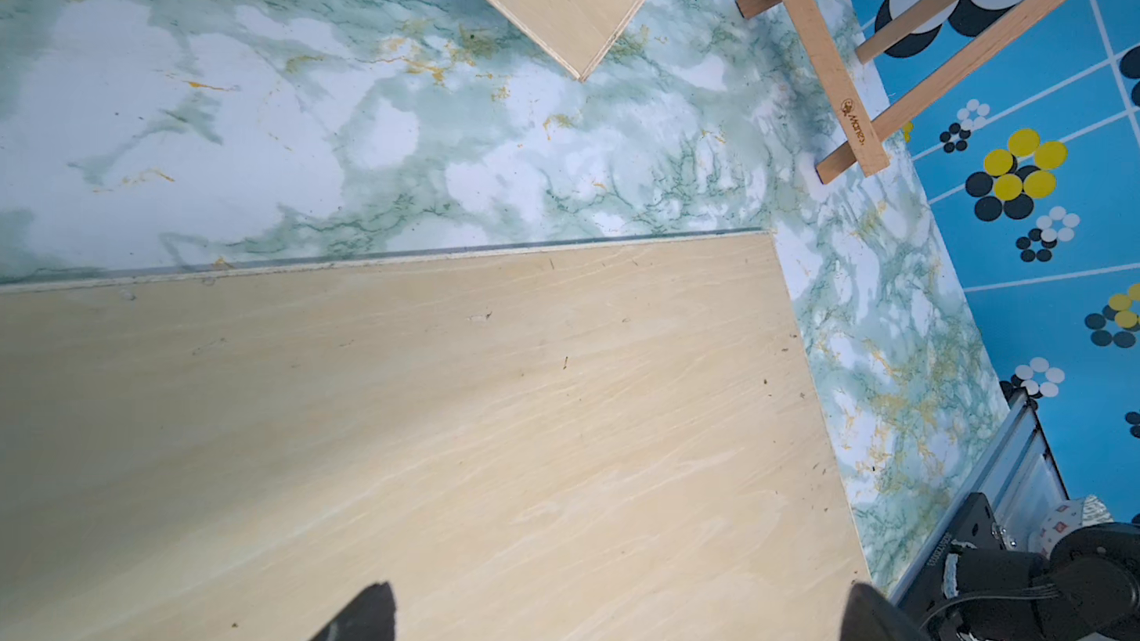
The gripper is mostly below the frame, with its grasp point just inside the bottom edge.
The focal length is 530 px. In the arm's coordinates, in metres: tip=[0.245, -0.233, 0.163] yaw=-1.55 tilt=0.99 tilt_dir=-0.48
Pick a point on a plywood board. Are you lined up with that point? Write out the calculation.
Plywood board: at (131, 475)
Spot straight below the gripper: (388, 568)
Error right in the picture ≈ -0.083 m
Error up in the picture ≈ 0.029 m
Picture right, in the arm's axes = (cos(yaw), sin(yaw)) = (cos(-1.55), sin(-1.55)) = (0.021, -1.000)
Picture up, in the arm's axes = (-sin(yaw), cos(yaw)) = (1.000, 0.021)
Move = error right * picture right + error up * picture up = -0.083 * (0.021, -1.000) + 0.029 * (1.000, 0.021) = (0.027, 0.084) m
New position = tip + move = (0.245, -0.233) + (0.027, 0.084) = (0.272, -0.149) m
Length of the move = sqrt(0.027^2 + 0.084^2) = 0.088 m
Lined up (within 0.02 m)? 0.088 >= 0.02, so no
